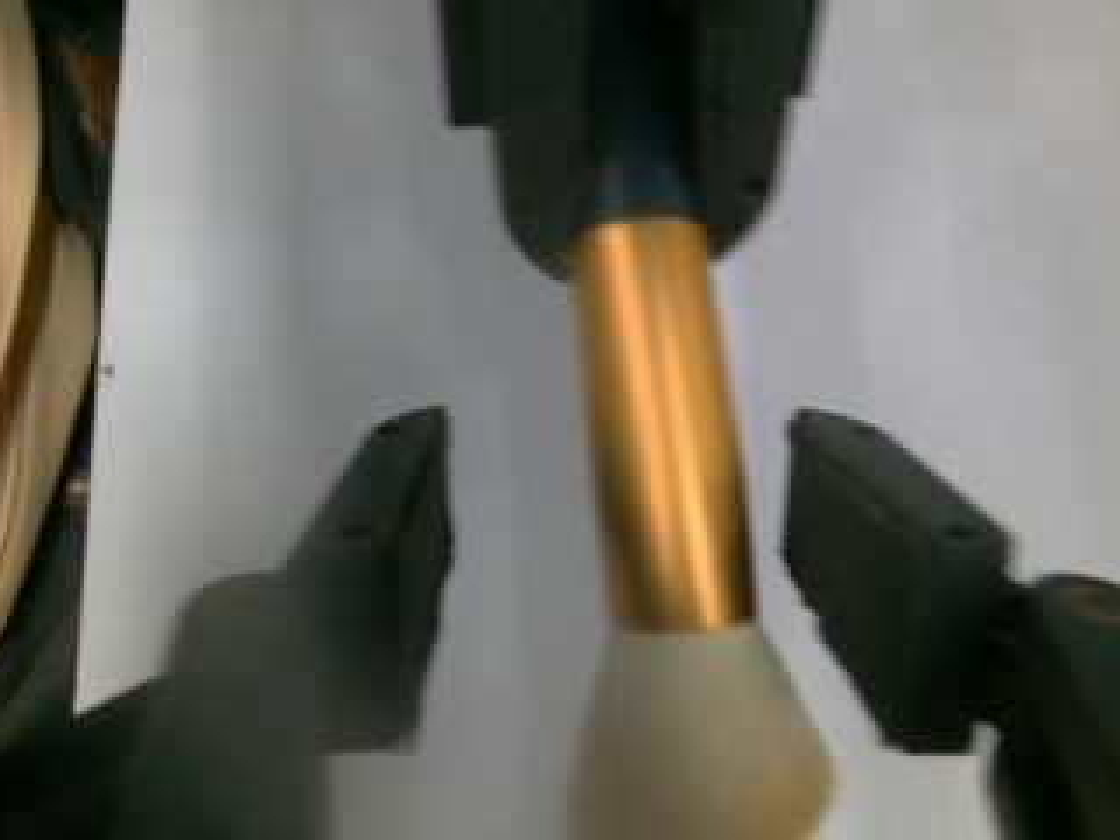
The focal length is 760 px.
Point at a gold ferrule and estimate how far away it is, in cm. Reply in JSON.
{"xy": [670, 474], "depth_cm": 8.5}
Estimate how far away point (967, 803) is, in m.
0.14
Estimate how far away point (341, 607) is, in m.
0.07
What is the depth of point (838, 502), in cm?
7.9
